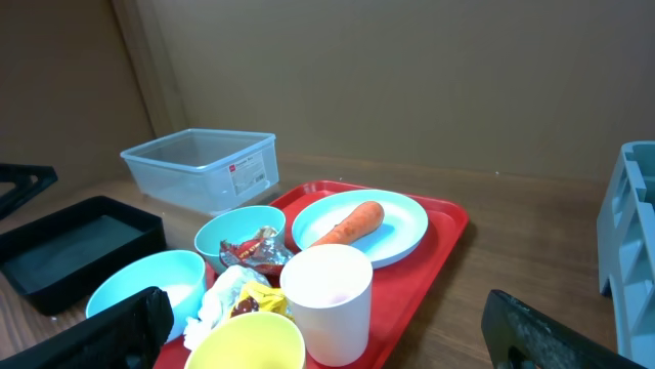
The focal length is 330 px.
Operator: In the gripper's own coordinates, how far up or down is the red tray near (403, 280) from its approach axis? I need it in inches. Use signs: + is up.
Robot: -7.1
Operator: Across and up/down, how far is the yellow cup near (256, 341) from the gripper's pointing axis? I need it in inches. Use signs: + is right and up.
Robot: (-2.0, -5.2)
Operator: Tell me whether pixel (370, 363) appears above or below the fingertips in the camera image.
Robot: Below.
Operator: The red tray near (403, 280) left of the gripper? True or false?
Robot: False.
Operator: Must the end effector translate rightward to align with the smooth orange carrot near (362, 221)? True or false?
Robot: True.
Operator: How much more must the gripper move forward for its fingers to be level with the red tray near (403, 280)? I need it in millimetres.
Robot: 220
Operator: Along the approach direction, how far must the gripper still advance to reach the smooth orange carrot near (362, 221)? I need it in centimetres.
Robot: 29.2
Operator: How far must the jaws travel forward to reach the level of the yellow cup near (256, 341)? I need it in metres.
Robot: 0.099
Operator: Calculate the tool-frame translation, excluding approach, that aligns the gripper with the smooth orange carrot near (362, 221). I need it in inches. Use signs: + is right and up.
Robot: (1.8, -5.8)
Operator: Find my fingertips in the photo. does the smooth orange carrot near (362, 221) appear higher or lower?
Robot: Higher.
